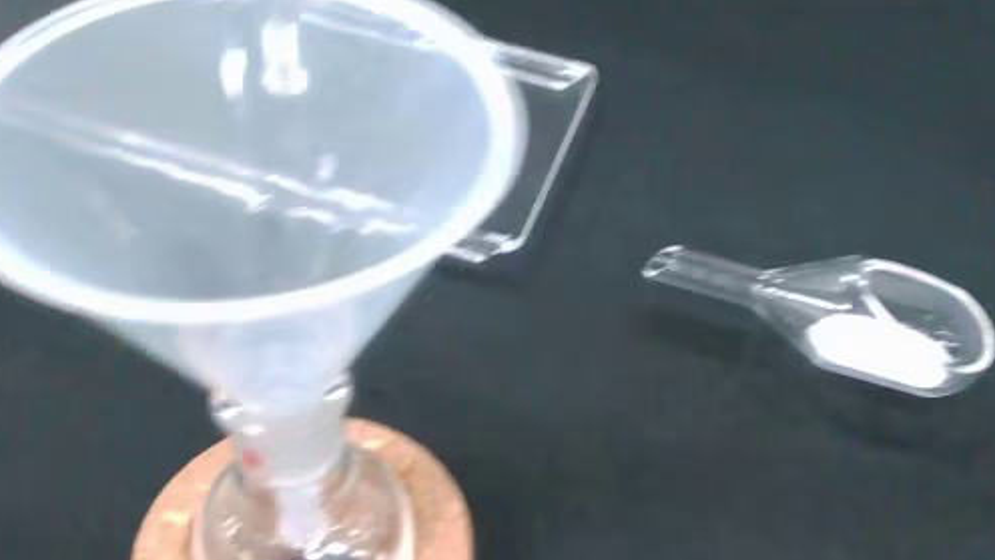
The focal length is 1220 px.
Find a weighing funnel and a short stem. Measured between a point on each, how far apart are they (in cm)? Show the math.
Weighing funnel: pixel (837, 316), depth ≈ 37.4 cm
Short stem: pixel (695, 273), depth ≈ 38.9 cm
Gap in the image plane ≈ 4.4 cm
Depth gap = 38.9 - 37.4 = 1.5 cm
Total distance = √(gap in the image plane² + depth gap²) = √(4.4² + 1.5²) = 4.6 cm
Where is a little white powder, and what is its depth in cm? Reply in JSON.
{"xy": [865, 344], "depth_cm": 37.2}
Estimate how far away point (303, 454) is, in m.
0.26
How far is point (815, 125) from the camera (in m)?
0.44
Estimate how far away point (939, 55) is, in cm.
47.2
